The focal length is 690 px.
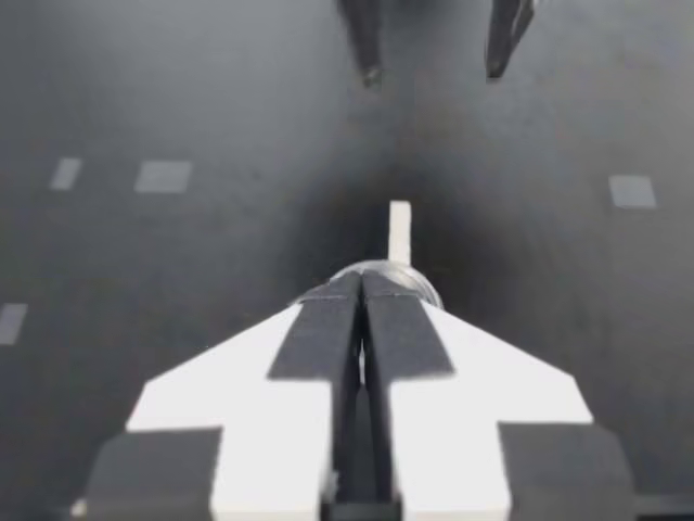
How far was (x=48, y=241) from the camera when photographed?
0.294 metres

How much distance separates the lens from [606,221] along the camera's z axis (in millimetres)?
298

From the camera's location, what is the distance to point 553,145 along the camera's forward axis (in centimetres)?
32.4

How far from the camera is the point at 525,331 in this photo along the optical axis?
0.268 meters

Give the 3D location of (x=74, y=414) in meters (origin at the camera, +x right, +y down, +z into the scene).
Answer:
(-0.106, 0.057, 0.250)

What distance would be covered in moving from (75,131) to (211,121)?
0.214 feet

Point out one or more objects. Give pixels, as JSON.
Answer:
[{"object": "cup", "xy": [425, 291]}]

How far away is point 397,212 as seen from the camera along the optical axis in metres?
0.301

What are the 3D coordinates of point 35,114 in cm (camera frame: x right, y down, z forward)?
(-16.3, -7.0, 33.8)

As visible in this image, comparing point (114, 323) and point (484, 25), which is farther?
point (484, 25)

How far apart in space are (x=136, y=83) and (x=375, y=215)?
149 millimetres

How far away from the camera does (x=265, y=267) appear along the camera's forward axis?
0.937 feet

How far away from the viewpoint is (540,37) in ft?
1.218

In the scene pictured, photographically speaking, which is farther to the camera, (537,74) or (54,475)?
(537,74)

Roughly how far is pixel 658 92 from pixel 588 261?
115 millimetres

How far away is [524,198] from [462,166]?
0.105 ft

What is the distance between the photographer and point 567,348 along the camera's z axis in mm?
263
